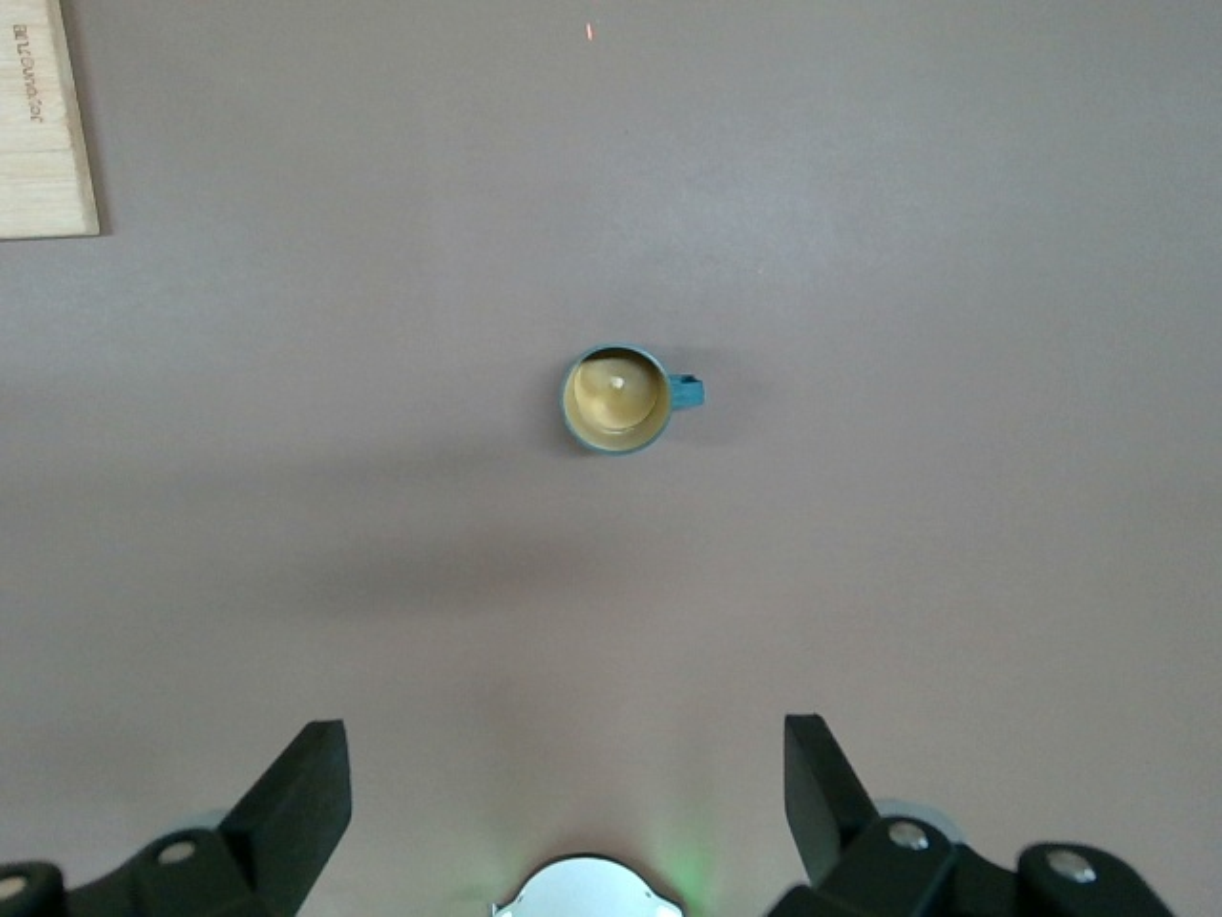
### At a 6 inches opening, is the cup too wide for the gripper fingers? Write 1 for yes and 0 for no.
0

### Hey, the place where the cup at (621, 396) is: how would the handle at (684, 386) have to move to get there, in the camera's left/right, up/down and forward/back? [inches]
2.0 inches to the left; 0.2 inches down; 1.0 inches forward.

